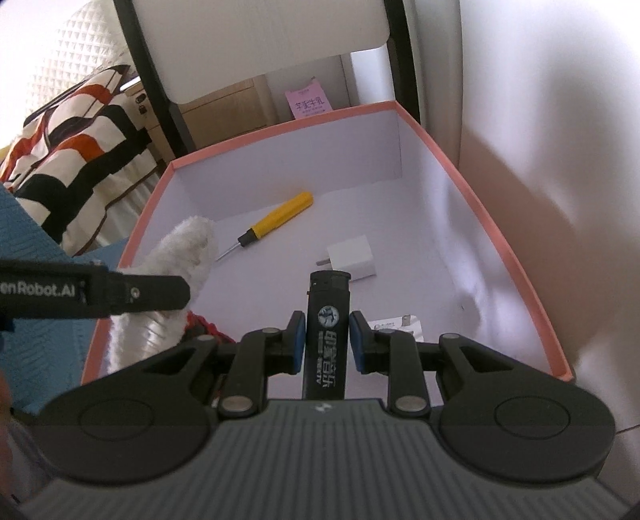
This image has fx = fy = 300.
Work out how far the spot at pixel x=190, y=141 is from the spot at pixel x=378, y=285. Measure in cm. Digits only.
31.4
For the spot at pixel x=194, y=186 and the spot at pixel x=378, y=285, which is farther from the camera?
spot at pixel x=194, y=186
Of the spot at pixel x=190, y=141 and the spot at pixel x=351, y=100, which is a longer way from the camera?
spot at pixel x=351, y=100
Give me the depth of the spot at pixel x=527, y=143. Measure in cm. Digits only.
19.8
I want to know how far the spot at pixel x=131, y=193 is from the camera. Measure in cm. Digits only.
78.6
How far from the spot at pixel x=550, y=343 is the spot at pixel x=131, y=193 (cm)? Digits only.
102.2
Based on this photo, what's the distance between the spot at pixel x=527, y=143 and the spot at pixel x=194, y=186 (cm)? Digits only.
39.5
